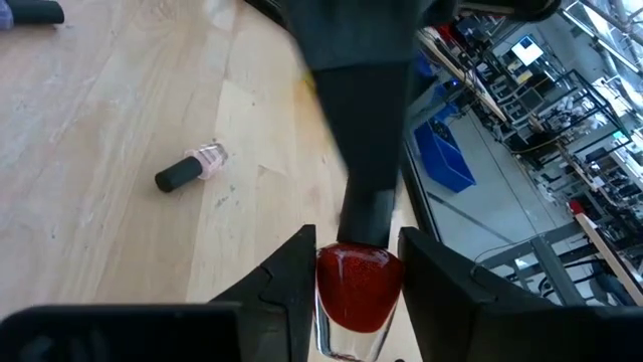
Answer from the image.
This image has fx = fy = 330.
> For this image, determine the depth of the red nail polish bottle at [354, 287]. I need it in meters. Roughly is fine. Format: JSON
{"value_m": 0.1}
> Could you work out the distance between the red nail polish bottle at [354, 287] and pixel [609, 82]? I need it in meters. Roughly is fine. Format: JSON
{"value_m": 5.8}
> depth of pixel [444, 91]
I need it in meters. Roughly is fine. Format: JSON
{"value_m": 2.9}
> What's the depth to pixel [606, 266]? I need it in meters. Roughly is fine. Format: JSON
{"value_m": 2.4}
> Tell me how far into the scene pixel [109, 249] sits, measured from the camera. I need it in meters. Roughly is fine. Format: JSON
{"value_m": 0.2}
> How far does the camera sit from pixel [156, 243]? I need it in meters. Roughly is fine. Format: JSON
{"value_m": 0.2}
